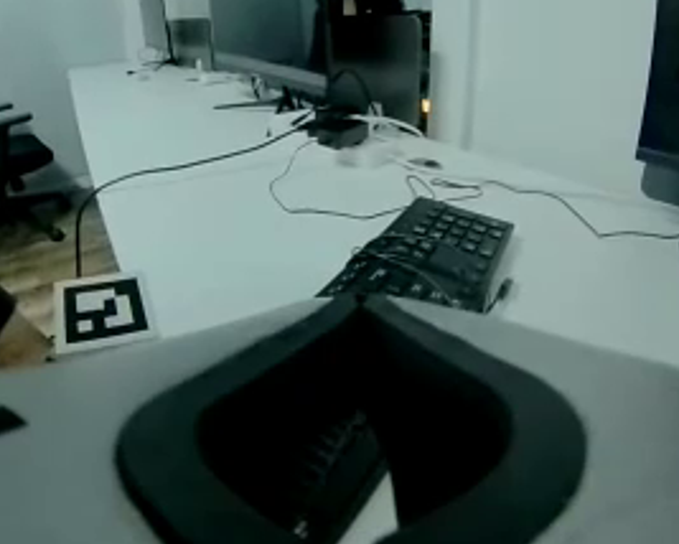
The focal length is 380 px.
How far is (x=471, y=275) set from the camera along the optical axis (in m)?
0.347

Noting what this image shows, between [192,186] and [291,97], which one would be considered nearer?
[192,186]

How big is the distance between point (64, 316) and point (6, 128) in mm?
2043

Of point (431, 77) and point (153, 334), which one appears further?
point (431, 77)

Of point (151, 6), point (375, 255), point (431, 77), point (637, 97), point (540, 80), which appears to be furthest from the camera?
point (151, 6)

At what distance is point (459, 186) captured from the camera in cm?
57.3

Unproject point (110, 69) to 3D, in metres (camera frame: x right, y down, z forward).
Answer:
(-1.321, -1.018, 1.777)

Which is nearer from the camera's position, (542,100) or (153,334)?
(153,334)

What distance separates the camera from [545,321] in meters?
0.346

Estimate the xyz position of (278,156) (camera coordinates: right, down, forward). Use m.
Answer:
(-0.115, -0.207, 0.687)

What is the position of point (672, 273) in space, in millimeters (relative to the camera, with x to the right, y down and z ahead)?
(368, 33, 367)

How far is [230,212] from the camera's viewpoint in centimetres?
52.3

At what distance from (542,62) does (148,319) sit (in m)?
0.710

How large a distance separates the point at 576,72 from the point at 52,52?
9.174 feet

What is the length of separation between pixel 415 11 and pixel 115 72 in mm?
1630

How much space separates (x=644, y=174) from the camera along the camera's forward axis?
0.452m

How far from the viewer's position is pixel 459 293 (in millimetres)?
333

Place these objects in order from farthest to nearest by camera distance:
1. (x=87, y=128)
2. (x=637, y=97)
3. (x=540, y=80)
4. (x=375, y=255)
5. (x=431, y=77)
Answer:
(x=87, y=128) > (x=431, y=77) > (x=540, y=80) > (x=637, y=97) > (x=375, y=255)

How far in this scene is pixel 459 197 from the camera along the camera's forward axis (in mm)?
548

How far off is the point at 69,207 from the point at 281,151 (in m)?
2.173

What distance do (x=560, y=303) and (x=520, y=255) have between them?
0.273 ft

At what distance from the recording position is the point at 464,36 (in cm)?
63.5

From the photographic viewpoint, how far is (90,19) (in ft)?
6.102
